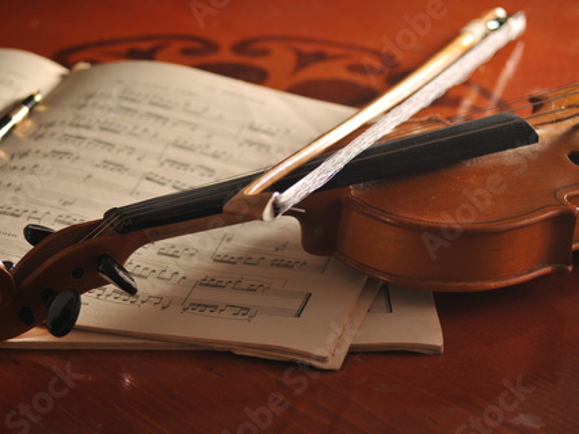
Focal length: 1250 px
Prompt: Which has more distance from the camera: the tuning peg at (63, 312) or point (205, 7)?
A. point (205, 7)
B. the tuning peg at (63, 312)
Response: A

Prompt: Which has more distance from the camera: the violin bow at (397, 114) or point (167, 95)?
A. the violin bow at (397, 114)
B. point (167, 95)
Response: B

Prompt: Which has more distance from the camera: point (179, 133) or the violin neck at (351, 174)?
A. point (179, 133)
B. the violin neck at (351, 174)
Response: A

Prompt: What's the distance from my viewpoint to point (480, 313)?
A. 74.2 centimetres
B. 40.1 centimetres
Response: A

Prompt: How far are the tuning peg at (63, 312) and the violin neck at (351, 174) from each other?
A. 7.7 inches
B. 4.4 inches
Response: A

